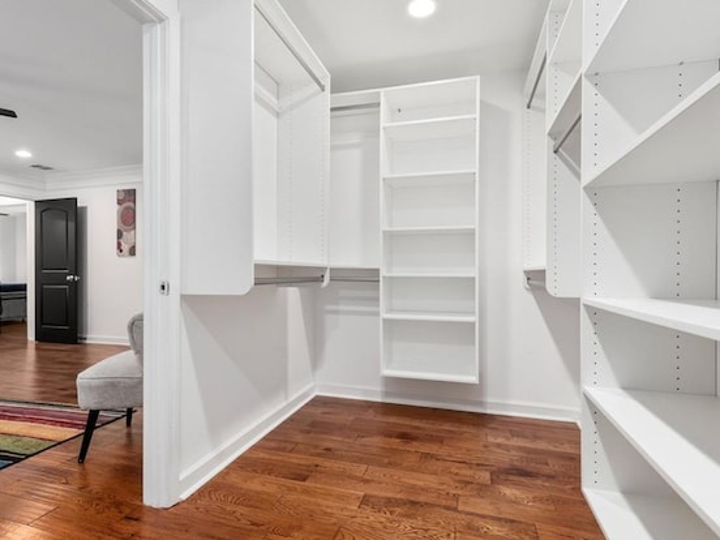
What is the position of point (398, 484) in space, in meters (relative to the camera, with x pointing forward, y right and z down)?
(1.91, 0.18, 1.01)

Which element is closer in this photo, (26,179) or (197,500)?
(197,500)

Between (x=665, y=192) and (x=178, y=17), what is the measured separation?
2.00 meters

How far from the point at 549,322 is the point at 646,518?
69.2 inches

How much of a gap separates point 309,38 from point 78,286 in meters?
5.19

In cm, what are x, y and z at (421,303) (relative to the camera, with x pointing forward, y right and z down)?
(301, 46, 25)

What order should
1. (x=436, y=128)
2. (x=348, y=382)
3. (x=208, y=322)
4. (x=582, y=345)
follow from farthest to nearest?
(x=348, y=382) → (x=436, y=128) → (x=208, y=322) → (x=582, y=345)

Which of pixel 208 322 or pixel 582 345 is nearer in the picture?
pixel 582 345

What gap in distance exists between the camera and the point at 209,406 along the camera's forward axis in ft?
6.58

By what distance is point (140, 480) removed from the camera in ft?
6.41

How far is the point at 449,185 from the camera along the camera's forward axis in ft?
9.63

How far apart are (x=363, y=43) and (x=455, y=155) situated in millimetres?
974

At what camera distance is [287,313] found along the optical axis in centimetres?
290

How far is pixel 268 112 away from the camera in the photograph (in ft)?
8.59

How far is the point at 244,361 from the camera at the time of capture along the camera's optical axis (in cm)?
233

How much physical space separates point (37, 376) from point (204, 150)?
3.51 meters

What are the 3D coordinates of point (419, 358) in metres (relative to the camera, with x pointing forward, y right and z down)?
(3.02, 0.44, 0.65)

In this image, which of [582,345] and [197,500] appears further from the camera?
[197,500]

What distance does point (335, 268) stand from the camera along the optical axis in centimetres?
312

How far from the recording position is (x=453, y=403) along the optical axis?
9.79ft

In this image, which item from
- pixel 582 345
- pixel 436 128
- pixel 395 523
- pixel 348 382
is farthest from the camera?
pixel 348 382

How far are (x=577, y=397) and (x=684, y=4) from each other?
2403 mm

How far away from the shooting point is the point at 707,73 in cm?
122
